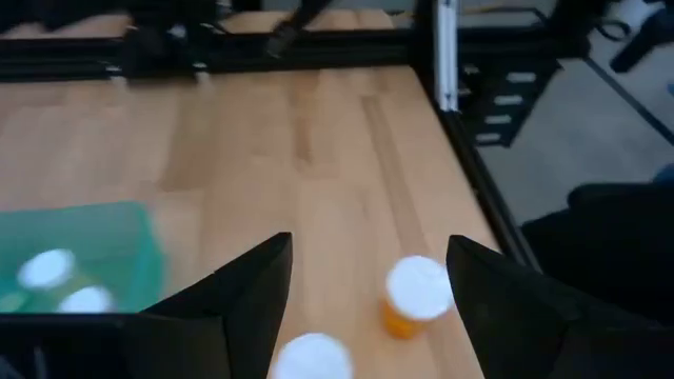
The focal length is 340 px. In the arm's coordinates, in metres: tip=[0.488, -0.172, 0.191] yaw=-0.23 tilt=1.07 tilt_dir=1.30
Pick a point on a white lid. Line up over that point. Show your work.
White lid: at (417, 280)
Going straight down, the gripper lands at: (343, 362)
Error right in the image ≈ 0.053 m
Error up in the image ≈ 0.055 m
Image right, in the arm's axes = (cos(yaw), sin(yaw)) = (cos(-0.23), sin(-0.23)) = (0.974, -0.228)
Image up, in the arm's axes = (-sin(yaw), cos(yaw)) = (0.228, 0.974)
Move = error right × image right + error up × image up = 0.053 × (0.974, -0.228) + 0.055 × (0.228, 0.974) = (0.064, 0.041) m
Goal = tip + move = (0.488, -0.172) + (0.064, 0.041) = (0.552, -0.131) m
Length of the move = √(0.064² + 0.041²) = 0.076 m
Lined up before the move (within 0.02 m)? 0.076 ≥ 0.02, so no
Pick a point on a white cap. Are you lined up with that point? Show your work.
White cap: at (45, 272)
Going straight down, the gripper lands at: (343, 362)
Error right in the image ≈ -0.208 m
Error up in the image ≈ 0.055 m
Image right, in the arm's axes = (cos(yaw), sin(yaw)) = (cos(-0.23), sin(-0.23)) = (0.974, -0.228)
Image up, in the arm's axes = (-sin(yaw), cos(yaw)) = (0.228, 0.974)
Move = error right × image right + error up × image up = -0.208 × (0.974, -0.228) + 0.055 × (0.228, 0.974) = (-0.190, 0.101) m
Goal = tip + move = (0.488, -0.172) + (-0.190, 0.101) = (0.298, -0.071) m
Length of the move = √((-0.190)² + 0.101²) = 0.215 m
Lined up (within 0.02 m)? 0.215 ≥ 0.02, so no
